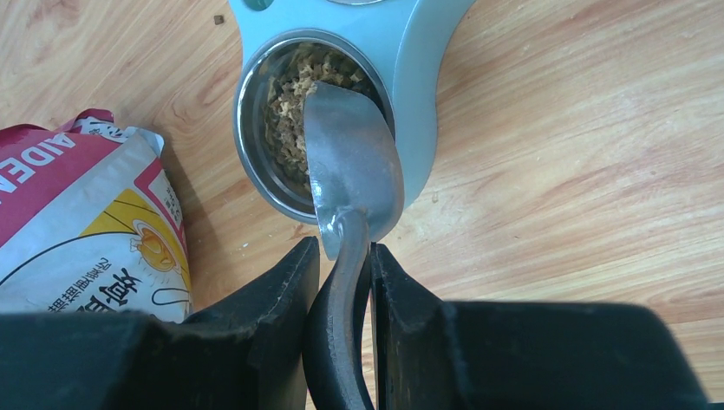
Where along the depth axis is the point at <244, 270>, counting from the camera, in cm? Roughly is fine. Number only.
40
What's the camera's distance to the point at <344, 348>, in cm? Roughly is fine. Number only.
10
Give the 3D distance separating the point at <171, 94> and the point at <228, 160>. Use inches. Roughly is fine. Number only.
4
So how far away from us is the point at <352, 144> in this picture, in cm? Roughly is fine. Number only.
16
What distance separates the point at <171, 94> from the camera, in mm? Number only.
380
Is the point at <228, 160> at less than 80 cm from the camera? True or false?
true
